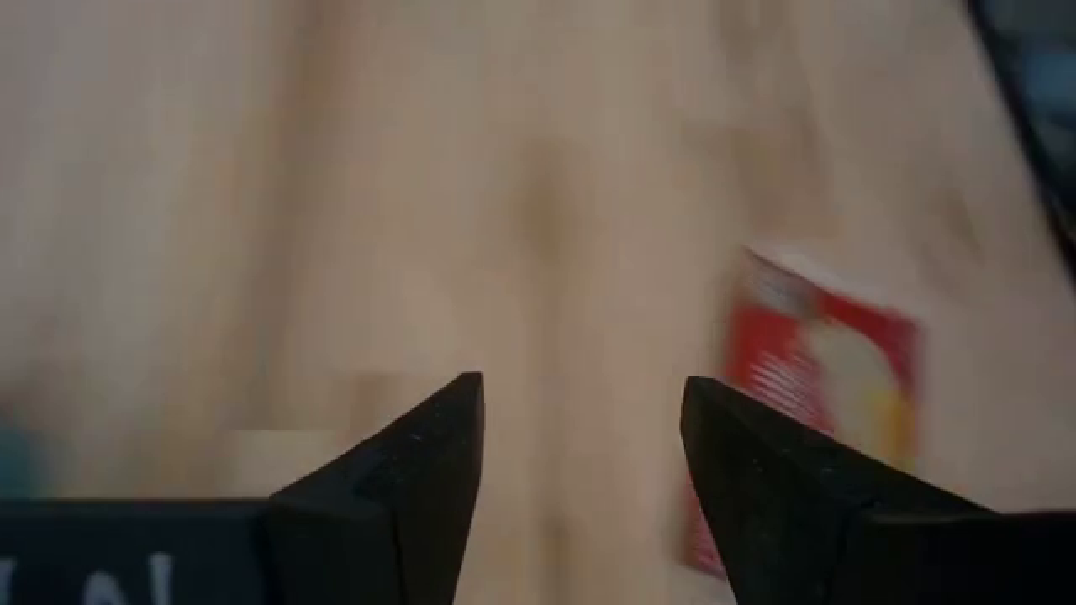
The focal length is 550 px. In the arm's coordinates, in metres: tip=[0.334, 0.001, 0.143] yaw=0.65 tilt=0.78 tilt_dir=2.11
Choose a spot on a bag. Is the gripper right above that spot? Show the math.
Bag: pixel (824, 404)
Where the gripper would land: (528, 486)
Error right in the image ≈ 0.143 m
Error up in the image ≈ 0.037 m
Image right, in the arm's axes = (cos(yaw), sin(yaw)) = (cos(0.65), sin(0.65)) = (0.796, 0.605)
Image up, in the arm's axes = (-sin(yaw), cos(yaw)) = (-0.605, 0.796)
Move = error right × image right + error up × image up = 0.143 × (0.796, 0.605) + 0.037 × (-0.605, 0.796) = (0.091, 0.116) m
Target = tip + move = (0.334, 0.001) + (0.091, 0.116) = (0.425, 0.117) m
Distance to move = √(0.091² + 0.116²) = 0.147 m
Lined up (within 0.02 m)? 0.147 ≥ 0.02, so no
